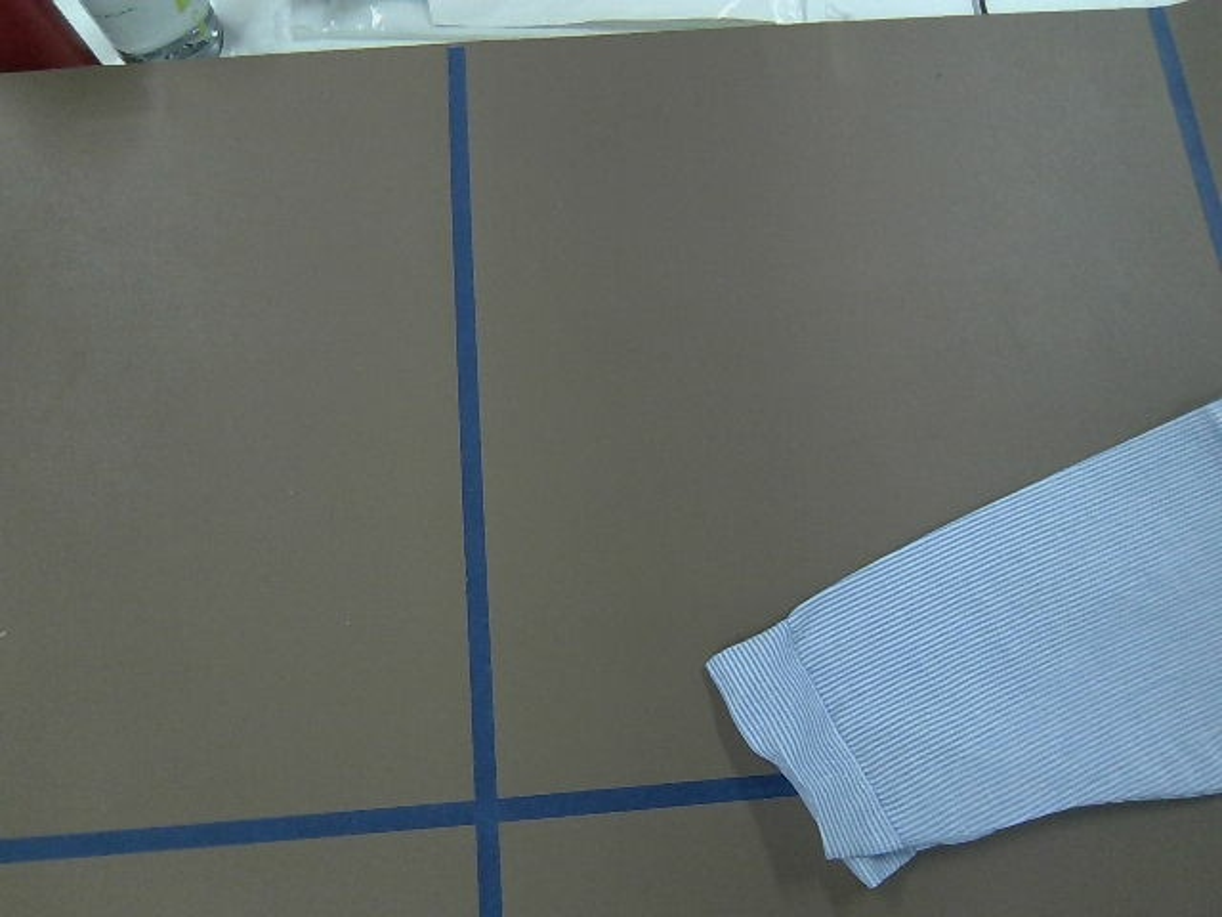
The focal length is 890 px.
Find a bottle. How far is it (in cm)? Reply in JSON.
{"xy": [167, 37], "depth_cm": 57.3}
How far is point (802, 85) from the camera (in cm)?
49.3
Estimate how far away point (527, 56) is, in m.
0.496
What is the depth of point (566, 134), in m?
0.484
